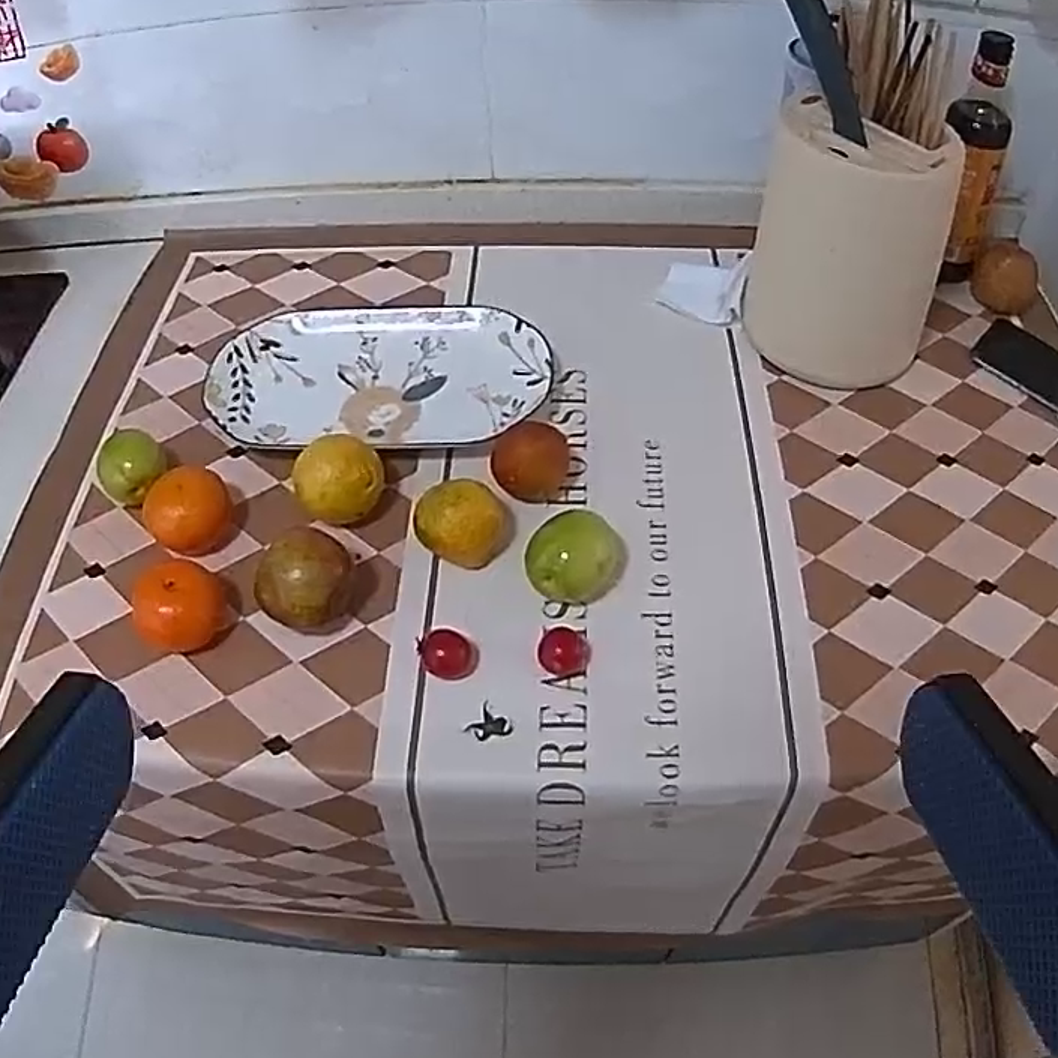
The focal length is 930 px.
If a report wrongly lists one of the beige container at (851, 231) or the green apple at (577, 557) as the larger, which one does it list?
The green apple.

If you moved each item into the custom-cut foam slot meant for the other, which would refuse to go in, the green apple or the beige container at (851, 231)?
The beige container.

